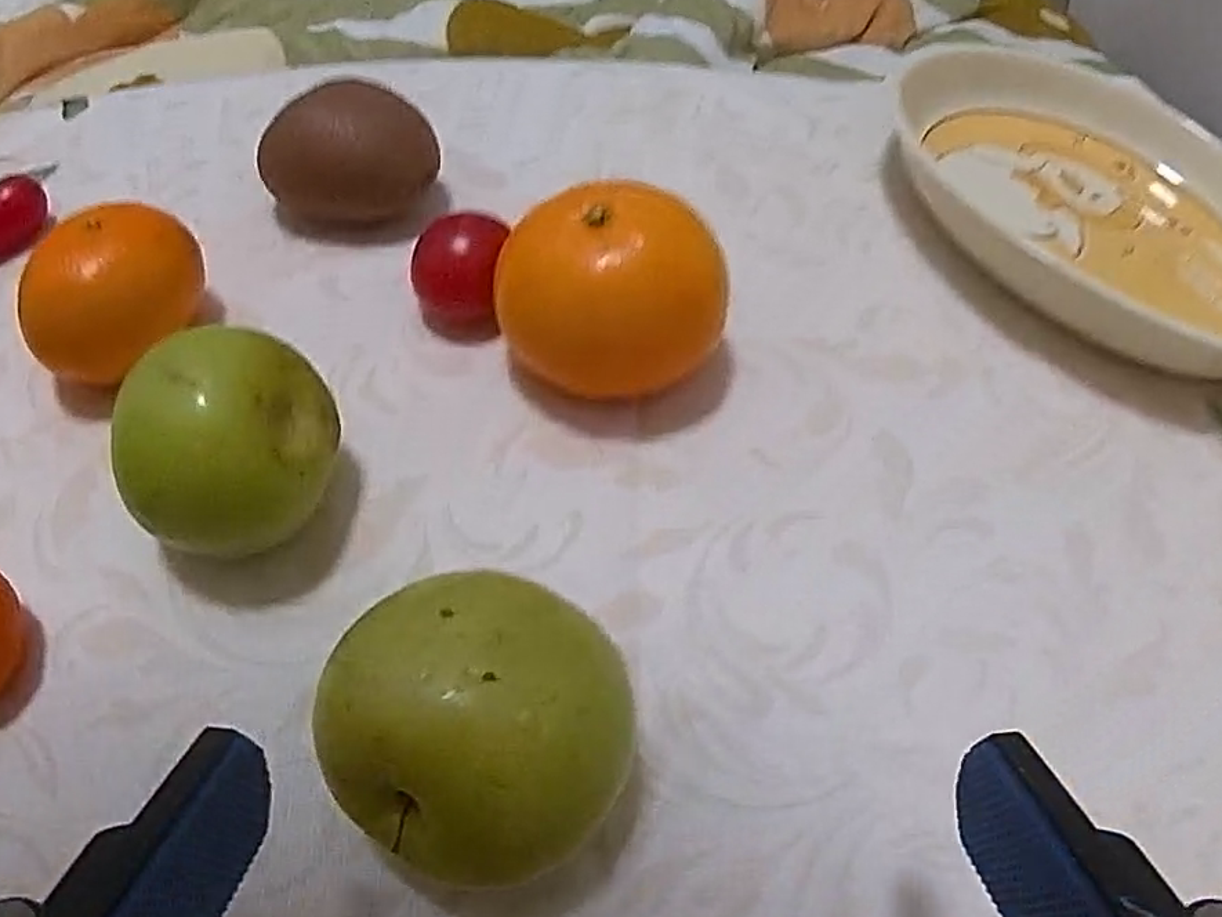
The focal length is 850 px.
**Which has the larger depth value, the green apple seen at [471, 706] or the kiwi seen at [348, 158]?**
The kiwi.

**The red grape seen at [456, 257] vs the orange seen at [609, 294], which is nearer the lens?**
The orange.

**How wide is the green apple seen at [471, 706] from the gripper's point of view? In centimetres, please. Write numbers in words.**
Five centimetres.

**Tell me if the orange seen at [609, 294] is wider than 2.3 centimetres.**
Yes.

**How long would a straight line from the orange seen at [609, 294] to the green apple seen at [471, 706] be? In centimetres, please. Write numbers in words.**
Eleven centimetres.

